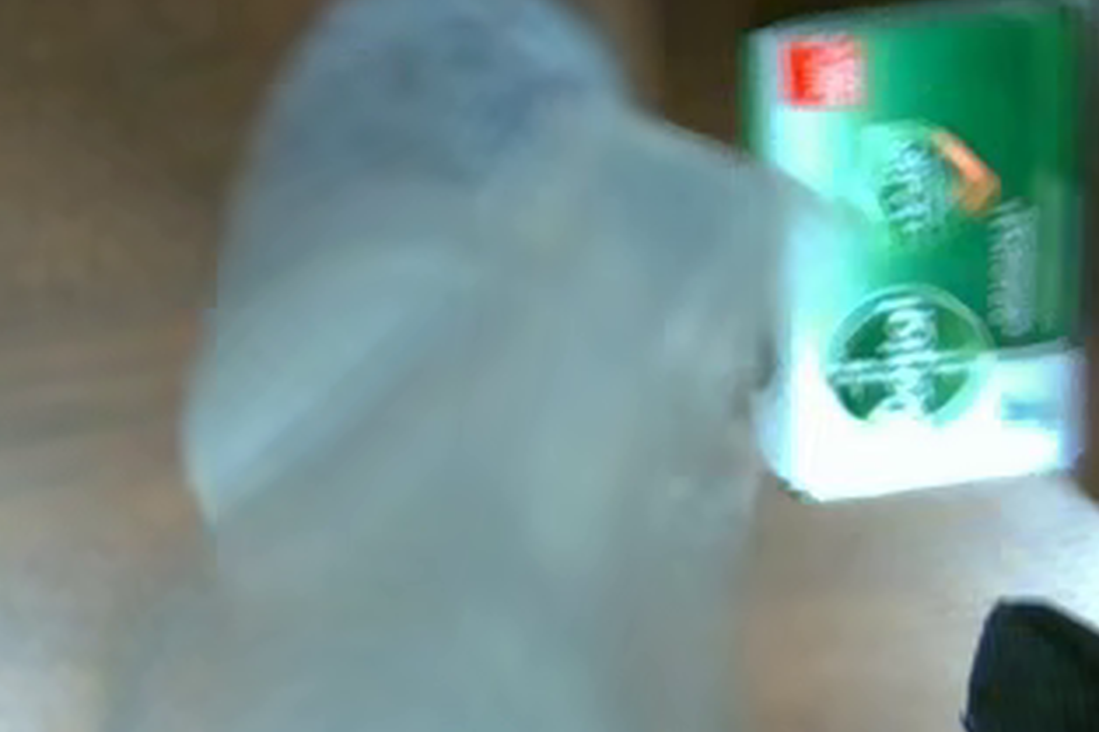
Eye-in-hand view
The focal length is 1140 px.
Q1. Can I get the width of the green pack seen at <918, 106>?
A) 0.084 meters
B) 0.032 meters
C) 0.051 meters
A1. C

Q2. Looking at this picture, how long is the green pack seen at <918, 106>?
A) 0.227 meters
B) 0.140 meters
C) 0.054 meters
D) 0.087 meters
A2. D

